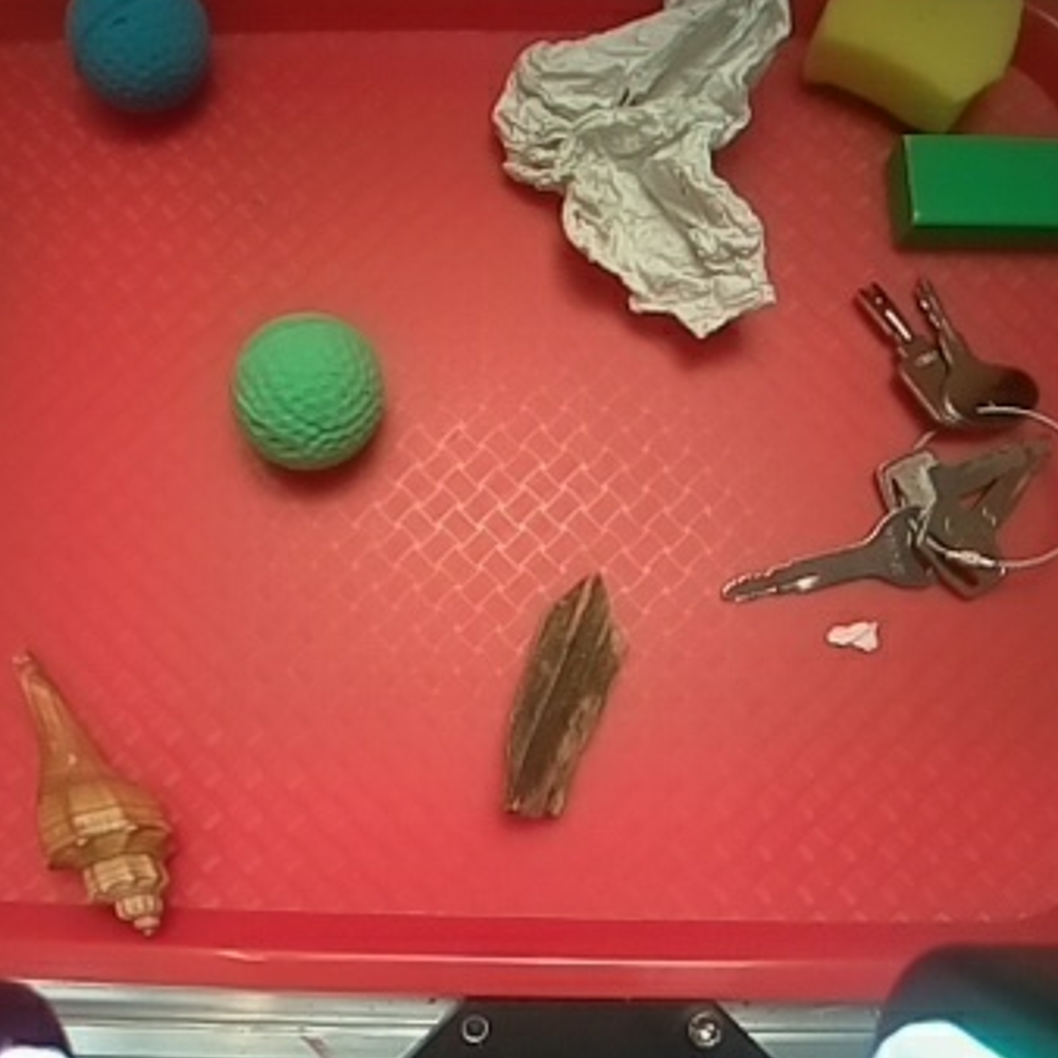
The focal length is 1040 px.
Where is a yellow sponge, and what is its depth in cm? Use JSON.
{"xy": [909, 39], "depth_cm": 29.8}
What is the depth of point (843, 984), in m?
0.28
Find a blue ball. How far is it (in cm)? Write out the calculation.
Pixel: (136, 39)
Opposite edges: (67, 39), (211, 39)
Size in pixels = 211 - 67 = 144 px
Physical size ≈ 4.3 cm
Depth = focal length * physical size / size in pixels = 1040 * 4.3 / 144 = 31.1 cm
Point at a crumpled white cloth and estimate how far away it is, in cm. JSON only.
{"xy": [649, 133], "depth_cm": 29.4}
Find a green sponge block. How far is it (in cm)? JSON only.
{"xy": [1006, 192], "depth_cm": 30.3}
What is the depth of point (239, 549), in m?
0.31
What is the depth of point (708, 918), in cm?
29.5
